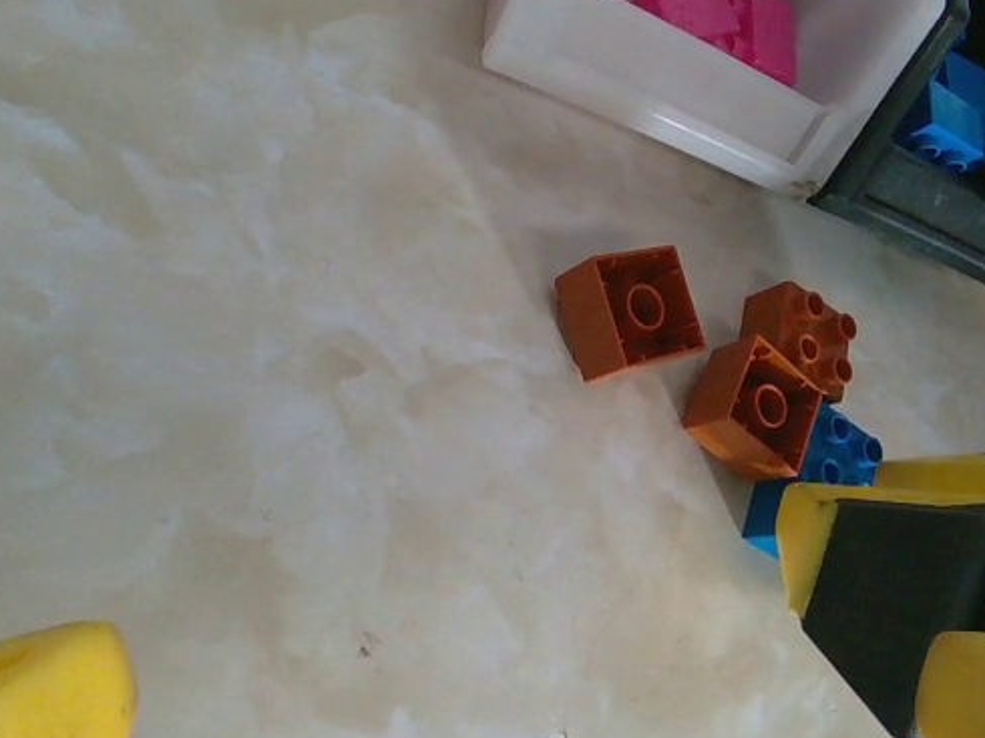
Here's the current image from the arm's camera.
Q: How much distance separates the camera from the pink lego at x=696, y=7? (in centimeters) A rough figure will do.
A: The distance from the camera to the pink lego at x=696, y=7 is 24 centimeters.
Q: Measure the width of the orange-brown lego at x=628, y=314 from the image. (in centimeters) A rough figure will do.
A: In reality, the orange-brown lego at x=628, y=314 is 4 centimeters wide.
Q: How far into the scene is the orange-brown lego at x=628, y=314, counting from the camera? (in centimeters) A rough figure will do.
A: Relative to the camera, the orange-brown lego at x=628, y=314 sits at a depth of 22 centimeters.
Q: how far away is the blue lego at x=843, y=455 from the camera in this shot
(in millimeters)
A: The blue lego at x=843, y=455 appears at a camera distance of 252 millimeters.
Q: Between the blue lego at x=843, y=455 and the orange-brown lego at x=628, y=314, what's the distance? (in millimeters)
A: The blue lego at x=843, y=455 and the orange-brown lego at x=628, y=314 sit about 92 millimeters from each other.
